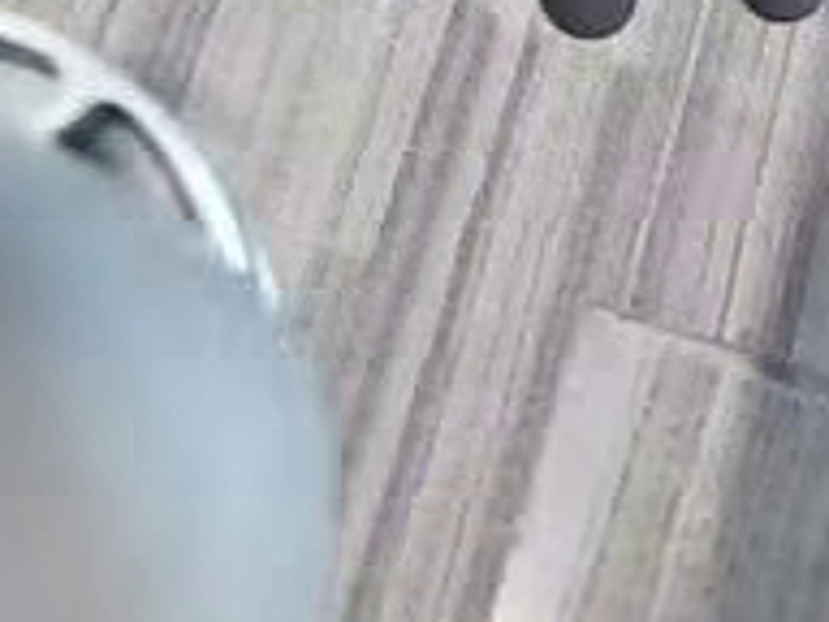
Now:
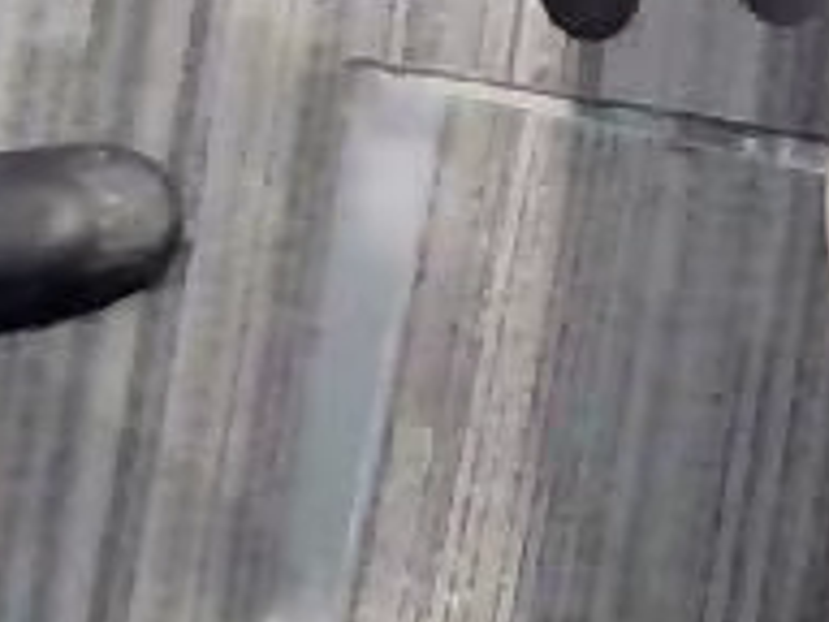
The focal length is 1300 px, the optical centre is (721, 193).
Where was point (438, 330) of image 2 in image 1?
[626, 558]
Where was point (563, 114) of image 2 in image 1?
[754, 375]
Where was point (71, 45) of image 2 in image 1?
[354, 256]
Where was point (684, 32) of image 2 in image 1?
out of view
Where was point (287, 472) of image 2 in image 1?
out of view
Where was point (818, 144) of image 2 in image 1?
out of view
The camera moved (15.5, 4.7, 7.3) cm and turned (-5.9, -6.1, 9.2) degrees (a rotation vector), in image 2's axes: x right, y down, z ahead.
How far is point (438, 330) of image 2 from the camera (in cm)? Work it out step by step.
Match in image 1: (626, 558)
Lens distortion: small
Without the rotation = (626, 558) rotated by (5.9, 6.1, -9.2) degrees = (812, 417)
Shift in x = 812 − 438 = 374 px
Pixels from centre = 812 − 721 = 91 px
Depth = (focal length × move right − pixels from centre × move ahead) / shift = (1300 × 15.5 − 91 × 7.3) / 374 = (20150 − 664.3) / 374 = 19485.7 / 374 = 52.1 cm
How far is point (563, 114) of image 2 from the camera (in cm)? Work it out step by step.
Match in image 1: (754, 375)
Lens distortion: small
Without the rotation = (754, 375) rotated by (5.9, 6.1, -9.2) degrees = (910, 223)
Shift in x = 910 − 563 = 347 px
Pixels from centre = 910 − 721 = 189 px
Depth = (focal length × move right − pixels from centre × move ahead) / shift = (1300 × 15.5 − 189 × 7.3) / 347 = (20150 − 1379.7) / 347 = 18770.3 / 347 = 54.1 cm
